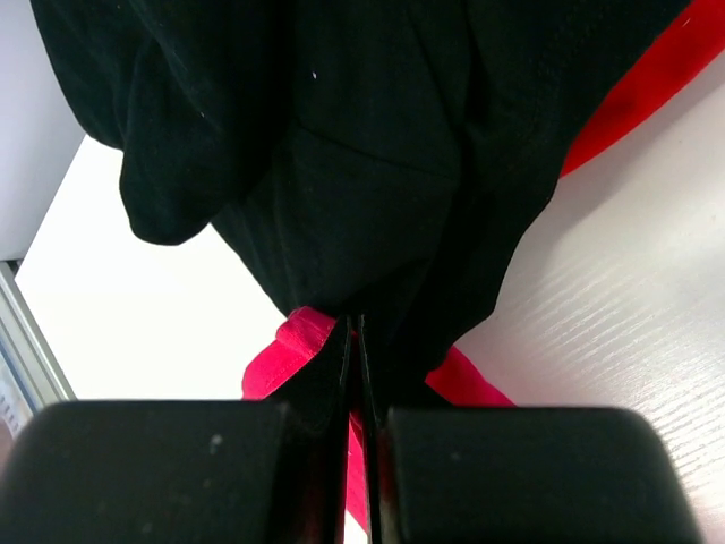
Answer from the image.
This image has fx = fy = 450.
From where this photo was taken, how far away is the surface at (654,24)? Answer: 112 millimetres
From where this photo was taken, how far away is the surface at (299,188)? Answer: 154 millimetres
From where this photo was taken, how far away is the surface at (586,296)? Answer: 182 millimetres
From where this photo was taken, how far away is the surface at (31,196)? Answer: 397 millimetres
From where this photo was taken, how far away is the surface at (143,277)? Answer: 326 millimetres
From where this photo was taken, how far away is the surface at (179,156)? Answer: 143 millimetres
